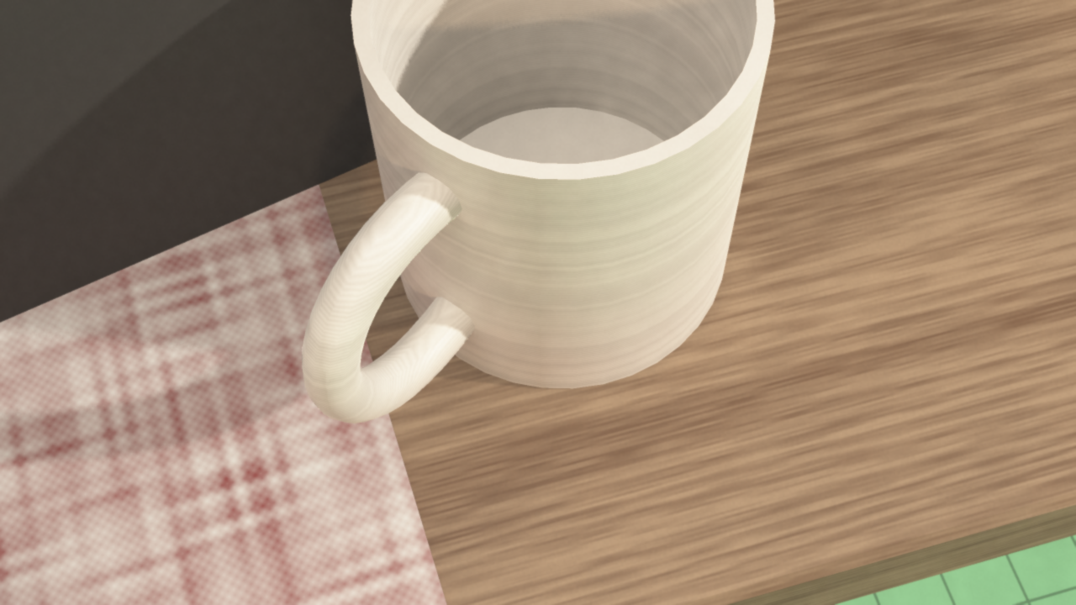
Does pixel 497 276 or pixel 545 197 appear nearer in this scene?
pixel 545 197

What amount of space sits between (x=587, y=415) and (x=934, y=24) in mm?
134

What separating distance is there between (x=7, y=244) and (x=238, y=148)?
1.96 inches

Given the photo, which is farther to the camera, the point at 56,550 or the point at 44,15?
the point at 56,550

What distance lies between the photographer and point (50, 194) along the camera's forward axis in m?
0.274

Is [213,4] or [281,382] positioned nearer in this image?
[213,4]

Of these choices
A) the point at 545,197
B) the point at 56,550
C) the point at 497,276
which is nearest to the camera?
the point at 545,197

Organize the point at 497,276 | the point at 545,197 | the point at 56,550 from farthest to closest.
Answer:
the point at 56,550
the point at 497,276
the point at 545,197

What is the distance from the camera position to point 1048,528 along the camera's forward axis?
0.952 ft

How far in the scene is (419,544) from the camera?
0.897ft

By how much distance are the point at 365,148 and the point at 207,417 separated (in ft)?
0.230

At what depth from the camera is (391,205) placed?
0.230 metres

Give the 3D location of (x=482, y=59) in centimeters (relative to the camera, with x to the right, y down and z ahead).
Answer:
(-1.2, -5.2, 29.7)

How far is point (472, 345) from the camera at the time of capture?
11.15 inches

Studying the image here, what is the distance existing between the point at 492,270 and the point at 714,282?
58mm

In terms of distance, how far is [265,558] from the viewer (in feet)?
0.894

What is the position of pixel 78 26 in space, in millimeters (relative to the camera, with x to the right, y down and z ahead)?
(-80, -48, 243)

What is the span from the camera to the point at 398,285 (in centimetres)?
30.3

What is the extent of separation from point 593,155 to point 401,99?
0.091 m

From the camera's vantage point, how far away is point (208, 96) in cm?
27.3

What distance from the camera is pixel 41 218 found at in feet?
0.912

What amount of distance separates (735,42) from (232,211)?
118mm

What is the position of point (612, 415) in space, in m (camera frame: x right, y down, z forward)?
(0.015, 0.023, 0.287)
